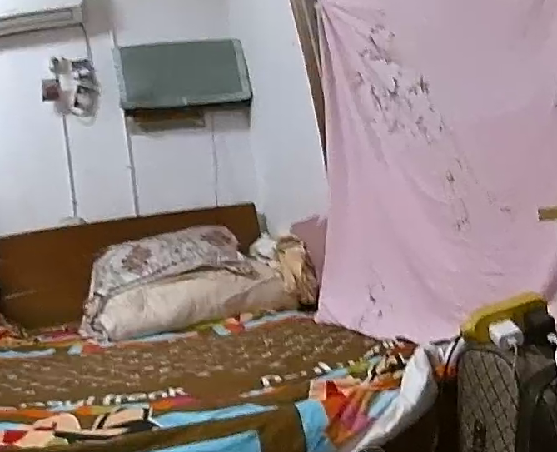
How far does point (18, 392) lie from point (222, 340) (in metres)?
0.74

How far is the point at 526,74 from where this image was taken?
1.04 metres

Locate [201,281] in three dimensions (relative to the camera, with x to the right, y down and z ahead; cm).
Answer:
(-32.7, 23.8, 216.8)

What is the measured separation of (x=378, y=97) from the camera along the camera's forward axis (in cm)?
167.7

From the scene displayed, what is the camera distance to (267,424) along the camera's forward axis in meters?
0.75

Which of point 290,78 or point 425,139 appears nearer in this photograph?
point 425,139

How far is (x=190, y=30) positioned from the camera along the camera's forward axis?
2.92m

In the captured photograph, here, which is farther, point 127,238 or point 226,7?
point 226,7

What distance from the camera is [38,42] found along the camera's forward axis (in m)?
2.62

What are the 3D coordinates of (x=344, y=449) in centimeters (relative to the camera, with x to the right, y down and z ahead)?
(11.7, 33.4, 73.7)

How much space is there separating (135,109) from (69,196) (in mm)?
613

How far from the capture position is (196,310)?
6.861 ft

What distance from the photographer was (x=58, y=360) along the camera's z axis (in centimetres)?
164.6

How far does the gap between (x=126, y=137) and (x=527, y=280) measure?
2245 millimetres

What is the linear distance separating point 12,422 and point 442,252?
1.18 metres

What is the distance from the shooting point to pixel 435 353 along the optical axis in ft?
2.85

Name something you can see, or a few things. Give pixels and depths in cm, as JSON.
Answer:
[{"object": "dark bag", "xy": [509, 443], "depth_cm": 69.1}]

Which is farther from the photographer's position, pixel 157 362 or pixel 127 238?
pixel 127 238
